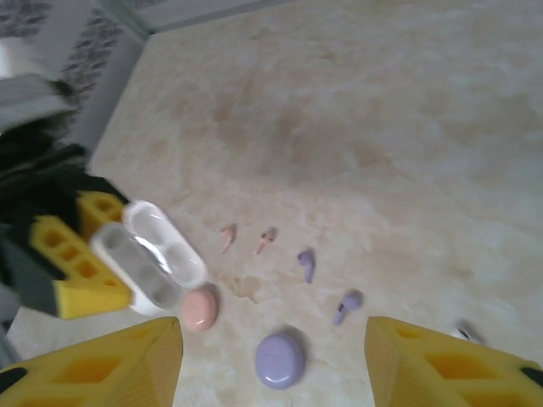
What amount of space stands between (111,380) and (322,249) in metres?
0.298

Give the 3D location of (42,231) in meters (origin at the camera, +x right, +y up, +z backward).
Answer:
(-0.121, -0.013, -0.175)

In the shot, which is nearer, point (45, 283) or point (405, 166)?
point (45, 283)

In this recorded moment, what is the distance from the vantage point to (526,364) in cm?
6.4

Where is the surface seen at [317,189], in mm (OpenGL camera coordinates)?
(52, 20, -375)

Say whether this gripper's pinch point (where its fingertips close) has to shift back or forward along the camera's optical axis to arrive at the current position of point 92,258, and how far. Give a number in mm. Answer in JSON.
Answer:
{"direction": "forward", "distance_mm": 91}

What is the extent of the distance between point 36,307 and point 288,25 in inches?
19.08

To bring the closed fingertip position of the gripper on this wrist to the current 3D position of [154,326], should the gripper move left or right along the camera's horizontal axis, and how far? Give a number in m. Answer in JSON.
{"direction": "left", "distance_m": 0.030}

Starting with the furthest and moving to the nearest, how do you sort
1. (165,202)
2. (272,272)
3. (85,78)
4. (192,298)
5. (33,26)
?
1. (85,78)
2. (33,26)
3. (165,202)
4. (192,298)
5. (272,272)

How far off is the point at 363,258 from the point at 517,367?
262mm

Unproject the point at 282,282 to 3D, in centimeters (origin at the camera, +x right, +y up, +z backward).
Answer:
(1.1, -8.1, -35.9)

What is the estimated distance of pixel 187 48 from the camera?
648 mm

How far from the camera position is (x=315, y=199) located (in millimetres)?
372

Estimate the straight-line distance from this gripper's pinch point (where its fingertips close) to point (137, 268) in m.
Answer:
0.121

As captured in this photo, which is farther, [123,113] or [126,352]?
[123,113]

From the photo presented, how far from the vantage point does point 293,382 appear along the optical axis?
0.997ft

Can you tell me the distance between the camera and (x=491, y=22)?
331 mm

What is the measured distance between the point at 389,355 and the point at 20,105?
17.1 cm

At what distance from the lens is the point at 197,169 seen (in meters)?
0.503

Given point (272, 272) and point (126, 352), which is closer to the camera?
point (126, 352)

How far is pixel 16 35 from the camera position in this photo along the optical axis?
2.076 feet

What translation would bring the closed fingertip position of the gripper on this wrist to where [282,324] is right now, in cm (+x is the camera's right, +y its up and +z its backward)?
(1.0, -8.5, -24.9)

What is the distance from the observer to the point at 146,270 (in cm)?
18.9

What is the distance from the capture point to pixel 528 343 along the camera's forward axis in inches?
9.25

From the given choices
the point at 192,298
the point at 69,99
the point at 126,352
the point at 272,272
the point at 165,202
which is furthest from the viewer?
the point at 165,202

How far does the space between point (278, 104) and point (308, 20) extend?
0.464 feet

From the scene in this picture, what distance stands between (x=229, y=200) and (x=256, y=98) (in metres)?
0.158
